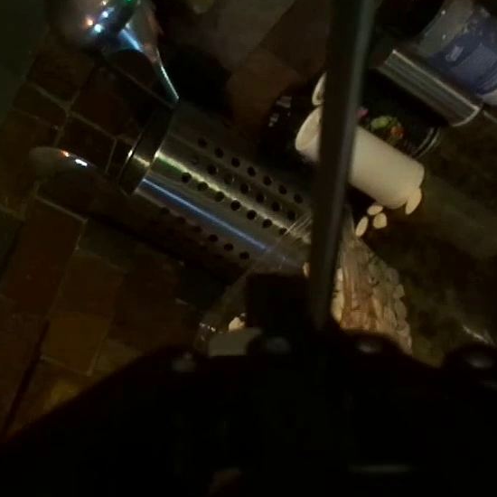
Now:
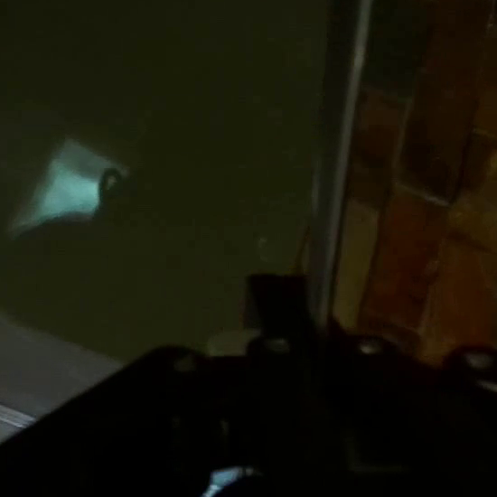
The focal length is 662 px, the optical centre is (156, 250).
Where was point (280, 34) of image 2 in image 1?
out of view
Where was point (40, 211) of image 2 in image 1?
out of view
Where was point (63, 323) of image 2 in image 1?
out of view
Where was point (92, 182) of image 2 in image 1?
out of view
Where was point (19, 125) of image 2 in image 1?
out of view
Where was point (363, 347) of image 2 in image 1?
on the gripper
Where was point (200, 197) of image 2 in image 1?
out of view
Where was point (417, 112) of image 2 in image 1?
out of view
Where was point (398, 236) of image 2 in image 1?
out of view
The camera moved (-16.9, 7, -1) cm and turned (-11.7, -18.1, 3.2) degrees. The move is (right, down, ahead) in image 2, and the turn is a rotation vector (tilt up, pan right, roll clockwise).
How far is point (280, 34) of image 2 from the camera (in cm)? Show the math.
Same point in image 1: out of view, so can't triangulate
Estimated depth ≈ 51.1 cm
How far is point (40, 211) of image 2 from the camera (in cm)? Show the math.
Same point in image 1: out of view, so can't triangulate
Estimated depth ≈ 44.0 cm
